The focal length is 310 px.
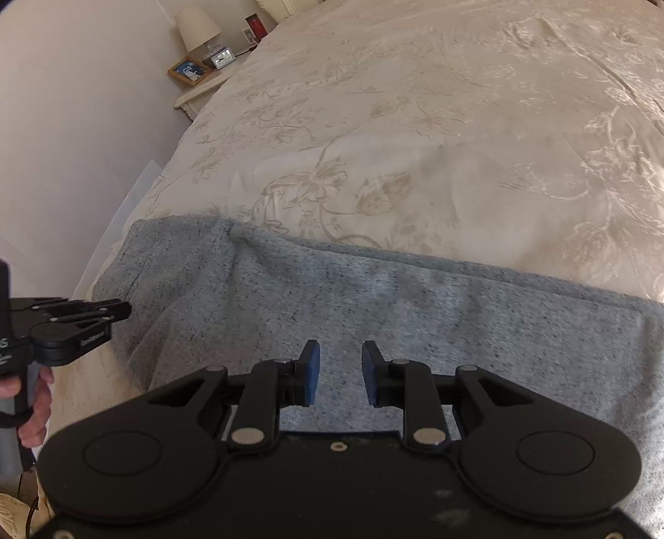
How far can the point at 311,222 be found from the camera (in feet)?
0.915

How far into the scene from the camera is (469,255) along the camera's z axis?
0.683 ft

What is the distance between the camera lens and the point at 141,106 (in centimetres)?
106.4

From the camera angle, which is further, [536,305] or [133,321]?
[133,321]

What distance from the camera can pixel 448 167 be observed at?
0.832 feet

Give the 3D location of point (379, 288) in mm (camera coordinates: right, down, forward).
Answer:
(27, 8, 218)

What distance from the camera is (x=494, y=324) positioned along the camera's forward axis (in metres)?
0.179

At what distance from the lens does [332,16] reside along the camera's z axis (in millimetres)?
766

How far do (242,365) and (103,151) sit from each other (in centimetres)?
129.4

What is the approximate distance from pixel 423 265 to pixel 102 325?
27.4 centimetres

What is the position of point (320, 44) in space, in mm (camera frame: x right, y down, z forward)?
(-52, -586, 615)

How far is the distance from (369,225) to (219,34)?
167.0cm

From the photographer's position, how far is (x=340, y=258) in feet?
0.792

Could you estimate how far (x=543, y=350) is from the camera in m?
0.162

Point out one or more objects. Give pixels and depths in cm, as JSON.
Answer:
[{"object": "cream floral bedspread", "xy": [415, 137], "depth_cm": 28.9}, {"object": "grey speckled pants", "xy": [373, 314], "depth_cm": 21.1}]

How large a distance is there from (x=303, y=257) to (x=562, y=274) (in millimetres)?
200

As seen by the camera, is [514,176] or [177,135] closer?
[514,176]

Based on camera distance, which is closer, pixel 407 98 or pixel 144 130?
pixel 407 98
